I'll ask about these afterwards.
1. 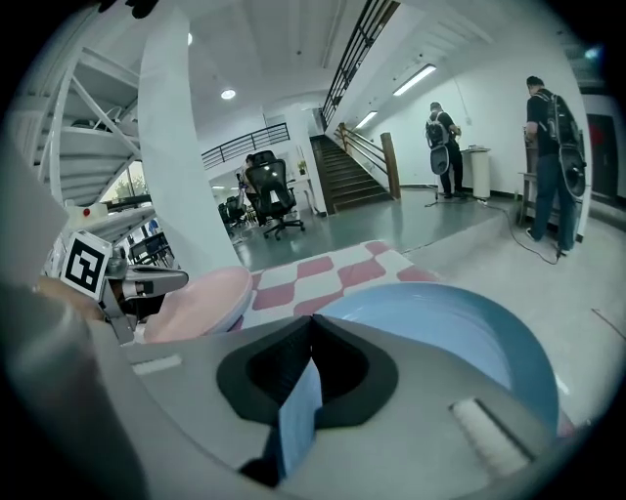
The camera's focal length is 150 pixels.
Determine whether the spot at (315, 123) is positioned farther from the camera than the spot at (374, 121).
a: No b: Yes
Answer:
b
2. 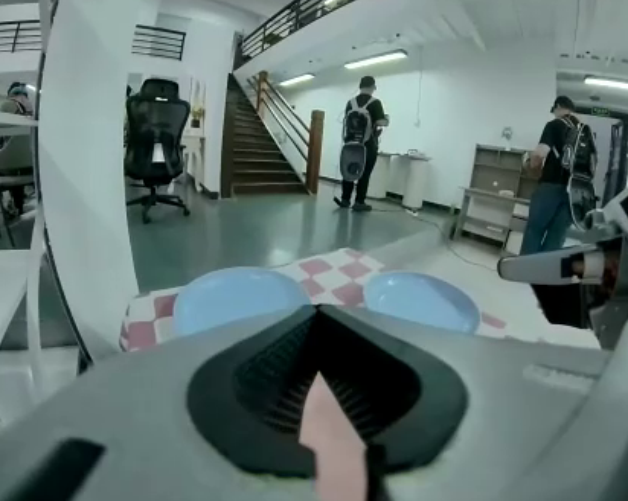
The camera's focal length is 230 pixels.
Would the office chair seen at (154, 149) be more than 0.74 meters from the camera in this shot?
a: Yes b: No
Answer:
a
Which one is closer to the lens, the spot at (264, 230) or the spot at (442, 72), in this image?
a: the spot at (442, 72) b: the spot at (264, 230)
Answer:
b
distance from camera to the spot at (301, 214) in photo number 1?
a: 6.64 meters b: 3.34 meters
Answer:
b
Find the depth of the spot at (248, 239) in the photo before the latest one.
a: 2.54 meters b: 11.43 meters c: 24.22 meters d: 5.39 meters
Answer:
a
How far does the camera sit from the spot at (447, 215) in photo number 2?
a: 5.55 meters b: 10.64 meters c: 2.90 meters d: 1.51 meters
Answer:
c
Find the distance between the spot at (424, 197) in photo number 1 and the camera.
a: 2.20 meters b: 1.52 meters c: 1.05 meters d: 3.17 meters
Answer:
a
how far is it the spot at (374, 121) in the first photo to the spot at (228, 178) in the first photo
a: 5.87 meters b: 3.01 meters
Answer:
a
